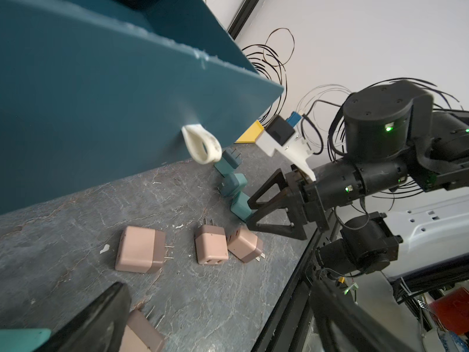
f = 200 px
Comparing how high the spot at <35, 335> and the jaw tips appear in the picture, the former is lower.
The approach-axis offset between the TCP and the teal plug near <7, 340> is 8 millimeters.
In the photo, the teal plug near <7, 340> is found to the left of the gripper.
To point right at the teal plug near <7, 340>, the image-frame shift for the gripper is down.
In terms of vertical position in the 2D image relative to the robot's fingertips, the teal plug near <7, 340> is further down.
